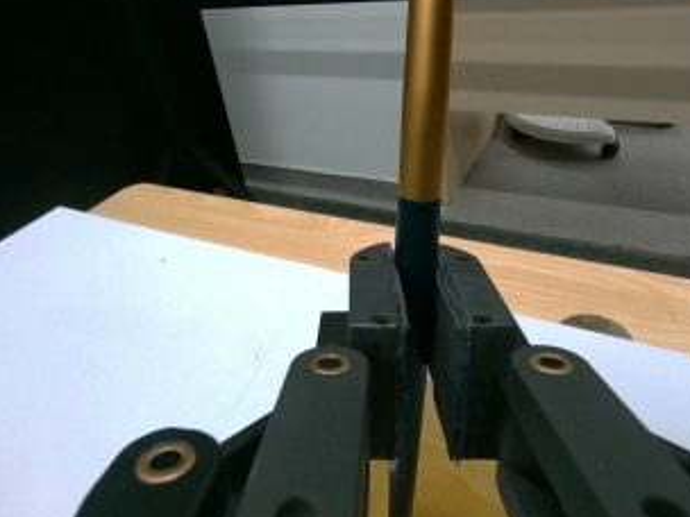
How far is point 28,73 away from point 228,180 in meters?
0.557

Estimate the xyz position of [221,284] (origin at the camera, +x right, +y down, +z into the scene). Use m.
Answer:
(-0.097, 0.021, 0.395)

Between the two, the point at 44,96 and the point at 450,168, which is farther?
the point at 450,168

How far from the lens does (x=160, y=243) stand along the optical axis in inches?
18.13

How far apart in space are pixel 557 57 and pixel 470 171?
21.98 inches

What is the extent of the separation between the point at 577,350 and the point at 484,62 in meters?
1.117

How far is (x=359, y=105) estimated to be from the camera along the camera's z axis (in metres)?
1.421

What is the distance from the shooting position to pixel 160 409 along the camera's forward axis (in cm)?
30.3

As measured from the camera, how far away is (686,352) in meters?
0.289

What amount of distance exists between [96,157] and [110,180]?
6.9 centimetres

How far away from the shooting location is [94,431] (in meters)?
0.298

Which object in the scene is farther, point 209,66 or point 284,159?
point 284,159

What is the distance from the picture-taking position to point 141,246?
18.14 inches

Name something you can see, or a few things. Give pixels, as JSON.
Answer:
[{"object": "dark handle", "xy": [414, 227]}]

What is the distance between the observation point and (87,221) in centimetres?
51.8

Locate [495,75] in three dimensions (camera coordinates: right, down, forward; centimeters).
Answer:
(38.7, -46.7, 123.9)

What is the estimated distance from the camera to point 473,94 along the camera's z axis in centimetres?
129.9

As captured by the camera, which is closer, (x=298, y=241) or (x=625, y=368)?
(x=625, y=368)
